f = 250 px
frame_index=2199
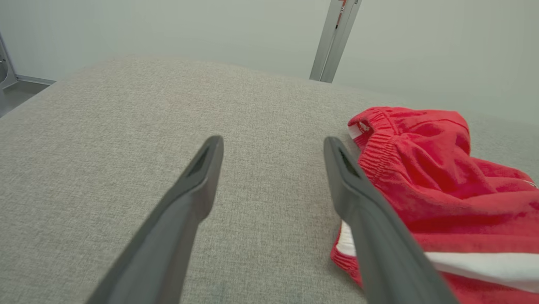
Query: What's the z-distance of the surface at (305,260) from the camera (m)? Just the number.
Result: 0.185
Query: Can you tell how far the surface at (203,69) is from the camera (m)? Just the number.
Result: 0.393
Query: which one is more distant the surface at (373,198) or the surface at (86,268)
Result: surface at (86,268)
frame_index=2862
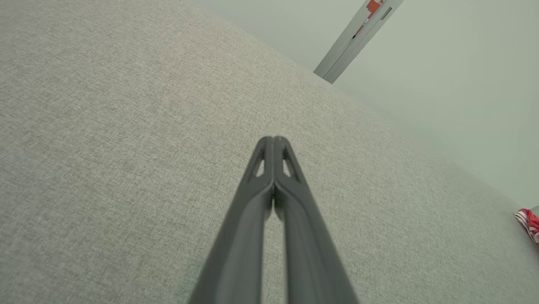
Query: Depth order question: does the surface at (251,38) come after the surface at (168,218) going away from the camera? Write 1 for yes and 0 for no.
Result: 1
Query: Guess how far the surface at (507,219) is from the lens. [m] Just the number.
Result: 0.454
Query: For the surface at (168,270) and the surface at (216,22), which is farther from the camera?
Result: surface at (216,22)
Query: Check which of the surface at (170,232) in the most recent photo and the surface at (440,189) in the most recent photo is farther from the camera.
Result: surface at (440,189) in the most recent photo
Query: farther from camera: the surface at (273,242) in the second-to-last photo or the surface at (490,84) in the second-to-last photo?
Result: surface at (490,84) in the second-to-last photo
